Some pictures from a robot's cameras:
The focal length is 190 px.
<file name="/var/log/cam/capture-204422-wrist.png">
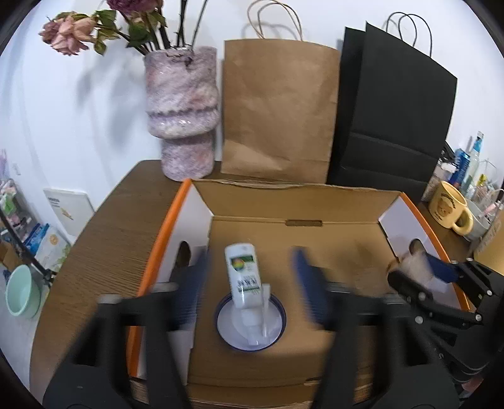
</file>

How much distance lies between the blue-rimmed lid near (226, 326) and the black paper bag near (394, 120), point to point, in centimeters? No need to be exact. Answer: 38 cm.
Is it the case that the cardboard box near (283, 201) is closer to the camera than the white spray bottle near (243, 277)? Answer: No.
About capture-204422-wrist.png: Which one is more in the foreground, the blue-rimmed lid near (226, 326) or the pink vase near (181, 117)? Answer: The blue-rimmed lid.
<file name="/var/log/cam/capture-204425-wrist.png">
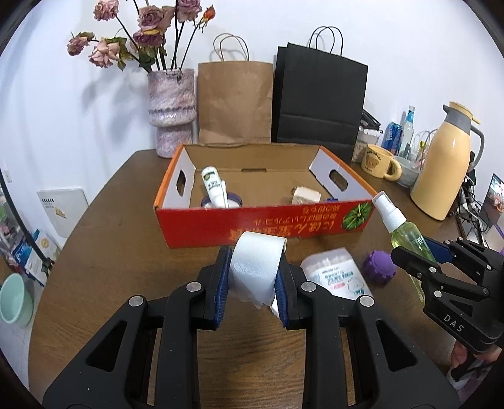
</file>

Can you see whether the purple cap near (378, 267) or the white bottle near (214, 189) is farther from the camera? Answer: The white bottle.
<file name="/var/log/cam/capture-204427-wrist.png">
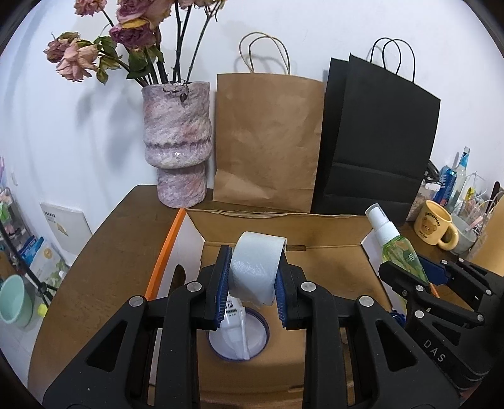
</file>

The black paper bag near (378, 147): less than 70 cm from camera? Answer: Yes.
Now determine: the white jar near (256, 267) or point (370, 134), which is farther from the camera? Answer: Point (370, 134).
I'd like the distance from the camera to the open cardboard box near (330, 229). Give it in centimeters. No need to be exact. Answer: 28 cm.
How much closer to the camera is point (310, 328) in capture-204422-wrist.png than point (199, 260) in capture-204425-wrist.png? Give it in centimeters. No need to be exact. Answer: 8 cm.
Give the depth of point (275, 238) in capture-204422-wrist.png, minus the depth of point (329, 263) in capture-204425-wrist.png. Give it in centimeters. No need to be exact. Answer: 7 cm.
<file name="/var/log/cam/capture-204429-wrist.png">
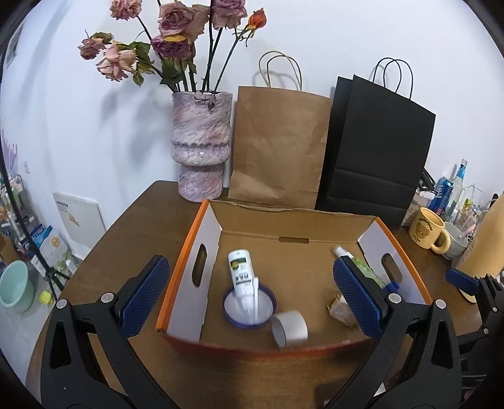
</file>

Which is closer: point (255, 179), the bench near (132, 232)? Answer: The bench near (132, 232).
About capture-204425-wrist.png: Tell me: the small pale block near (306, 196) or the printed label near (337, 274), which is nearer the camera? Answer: The printed label.
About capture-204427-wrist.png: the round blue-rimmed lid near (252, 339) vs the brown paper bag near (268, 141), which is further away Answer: The brown paper bag.
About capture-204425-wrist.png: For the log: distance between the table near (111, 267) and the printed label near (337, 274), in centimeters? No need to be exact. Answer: 28 cm.
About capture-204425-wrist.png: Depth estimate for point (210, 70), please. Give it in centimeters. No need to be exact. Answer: 42 cm.
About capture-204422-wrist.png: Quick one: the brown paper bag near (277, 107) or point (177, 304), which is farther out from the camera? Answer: The brown paper bag near (277, 107).
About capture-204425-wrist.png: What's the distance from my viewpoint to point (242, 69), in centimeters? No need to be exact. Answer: 42 cm.
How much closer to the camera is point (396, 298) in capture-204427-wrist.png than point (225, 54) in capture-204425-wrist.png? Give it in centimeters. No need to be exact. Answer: 24 cm.
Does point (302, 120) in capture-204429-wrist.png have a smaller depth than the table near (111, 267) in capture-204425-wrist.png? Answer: No.
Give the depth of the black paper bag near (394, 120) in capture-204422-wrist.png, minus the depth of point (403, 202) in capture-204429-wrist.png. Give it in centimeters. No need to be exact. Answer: -13 cm.
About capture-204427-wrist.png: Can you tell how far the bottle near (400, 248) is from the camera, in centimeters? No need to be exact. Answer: 13 cm.
